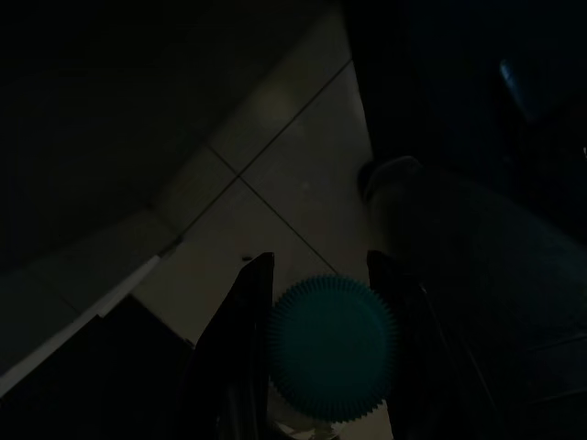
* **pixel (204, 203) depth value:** 25.3 inches.
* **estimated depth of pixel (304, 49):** 22.4 inches.
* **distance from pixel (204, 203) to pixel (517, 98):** 20.4 inches.
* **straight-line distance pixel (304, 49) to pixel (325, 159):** 6.8 inches.
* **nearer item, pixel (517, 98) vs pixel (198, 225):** Pixel (517, 98).
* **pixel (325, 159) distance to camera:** 24.1 inches.
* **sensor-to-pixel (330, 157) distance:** 24.0 inches.
